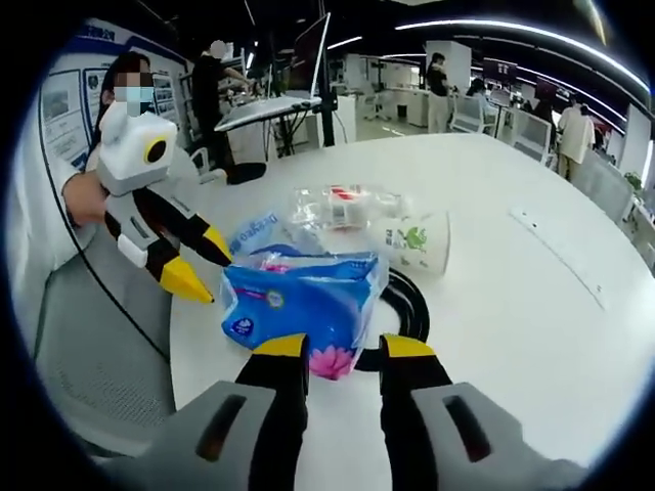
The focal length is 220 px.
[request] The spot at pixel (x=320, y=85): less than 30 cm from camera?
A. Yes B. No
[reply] B
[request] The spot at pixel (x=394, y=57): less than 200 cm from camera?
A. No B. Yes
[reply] A
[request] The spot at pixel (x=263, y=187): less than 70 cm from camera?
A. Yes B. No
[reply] A
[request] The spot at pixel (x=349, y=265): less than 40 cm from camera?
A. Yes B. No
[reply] A
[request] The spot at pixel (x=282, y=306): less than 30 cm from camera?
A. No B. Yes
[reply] B
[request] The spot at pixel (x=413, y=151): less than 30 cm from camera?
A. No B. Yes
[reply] A
